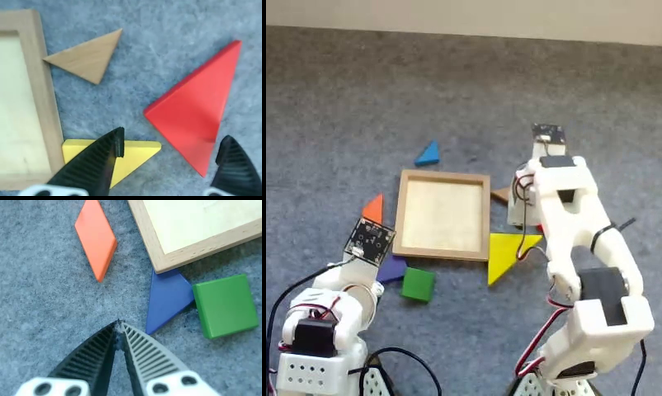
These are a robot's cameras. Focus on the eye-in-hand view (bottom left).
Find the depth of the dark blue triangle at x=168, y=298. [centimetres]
about 12.5cm
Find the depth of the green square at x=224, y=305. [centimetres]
about 11.2cm
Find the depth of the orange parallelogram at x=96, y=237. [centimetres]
about 13.7cm
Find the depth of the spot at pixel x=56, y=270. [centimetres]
about 15.4cm
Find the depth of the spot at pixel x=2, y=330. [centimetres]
about 15.7cm
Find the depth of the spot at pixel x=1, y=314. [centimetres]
about 15.9cm
